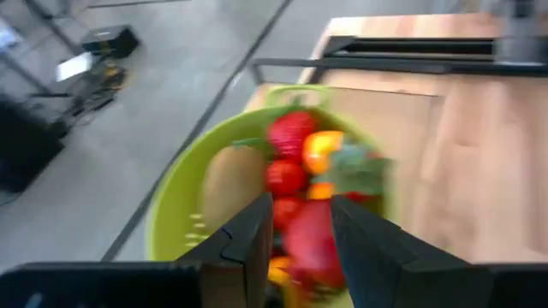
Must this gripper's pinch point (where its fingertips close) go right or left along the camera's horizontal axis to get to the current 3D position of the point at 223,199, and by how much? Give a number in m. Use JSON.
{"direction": "left", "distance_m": 0.044}

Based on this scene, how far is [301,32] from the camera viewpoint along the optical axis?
7.451 feet

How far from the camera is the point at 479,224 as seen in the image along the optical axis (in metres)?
0.321

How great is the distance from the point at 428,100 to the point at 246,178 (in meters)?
0.198

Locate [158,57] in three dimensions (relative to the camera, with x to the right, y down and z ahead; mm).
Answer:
(-1146, -965, 2687)

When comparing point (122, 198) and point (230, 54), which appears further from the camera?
point (230, 54)

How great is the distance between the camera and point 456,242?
317mm

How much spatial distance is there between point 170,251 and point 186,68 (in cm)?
250.7

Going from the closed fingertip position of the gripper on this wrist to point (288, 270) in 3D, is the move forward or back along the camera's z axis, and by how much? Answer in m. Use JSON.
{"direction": "forward", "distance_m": 0.033}

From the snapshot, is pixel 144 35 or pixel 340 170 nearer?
pixel 340 170

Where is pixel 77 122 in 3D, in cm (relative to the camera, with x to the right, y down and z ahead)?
(-174.9, -29.8, 241.5)

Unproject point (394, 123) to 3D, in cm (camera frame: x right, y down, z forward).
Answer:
(11.2, -3.1, 26.2)

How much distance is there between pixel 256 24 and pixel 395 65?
234.2 centimetres

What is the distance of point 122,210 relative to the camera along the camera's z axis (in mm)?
1688

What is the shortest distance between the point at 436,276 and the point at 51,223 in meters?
2.314

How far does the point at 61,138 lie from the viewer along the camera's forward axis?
2325mm

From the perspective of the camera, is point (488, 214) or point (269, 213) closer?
point (269, 213)

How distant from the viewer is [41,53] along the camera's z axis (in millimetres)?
3133

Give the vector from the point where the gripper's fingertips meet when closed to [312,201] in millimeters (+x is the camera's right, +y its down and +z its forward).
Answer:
(11, 8, 57)

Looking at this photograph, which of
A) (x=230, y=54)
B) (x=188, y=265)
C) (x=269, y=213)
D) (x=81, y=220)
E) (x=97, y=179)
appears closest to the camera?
(x=188, y=265)

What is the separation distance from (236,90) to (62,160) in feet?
4.838

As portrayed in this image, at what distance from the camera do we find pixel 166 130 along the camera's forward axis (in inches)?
79.44

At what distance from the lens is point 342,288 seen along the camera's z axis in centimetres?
13.5

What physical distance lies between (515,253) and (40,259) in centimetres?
218.4

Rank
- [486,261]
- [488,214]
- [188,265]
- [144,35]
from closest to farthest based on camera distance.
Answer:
[188,265] < [486,261] < [488,214] < [144,35]

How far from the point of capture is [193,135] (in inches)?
74.95

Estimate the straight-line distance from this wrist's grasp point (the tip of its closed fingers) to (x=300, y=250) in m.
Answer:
0.047
